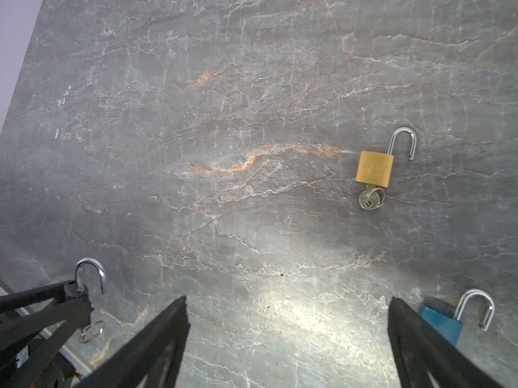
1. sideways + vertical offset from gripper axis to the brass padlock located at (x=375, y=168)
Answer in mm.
right: 71 millimeters, up: 22 millimeters
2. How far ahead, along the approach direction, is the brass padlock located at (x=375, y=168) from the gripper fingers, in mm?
96 millimeters
